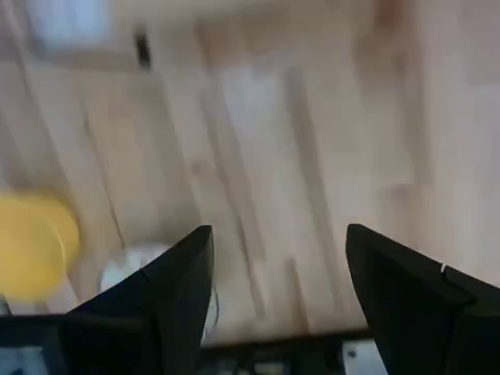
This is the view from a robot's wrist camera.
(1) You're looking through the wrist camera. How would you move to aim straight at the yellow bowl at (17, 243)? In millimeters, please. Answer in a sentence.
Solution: In the wrist camera view, aligning the jaws with the yellow bowl at (17, 243) takes a move of 273 millimetres left and 133 millimetres down.
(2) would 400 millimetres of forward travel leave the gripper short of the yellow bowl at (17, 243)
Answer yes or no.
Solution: no
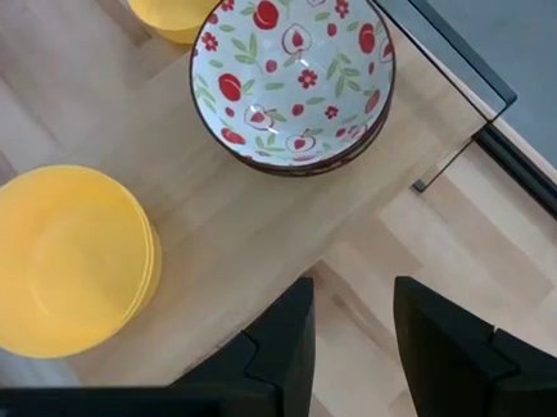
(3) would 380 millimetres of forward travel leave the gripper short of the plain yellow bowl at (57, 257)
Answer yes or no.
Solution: no
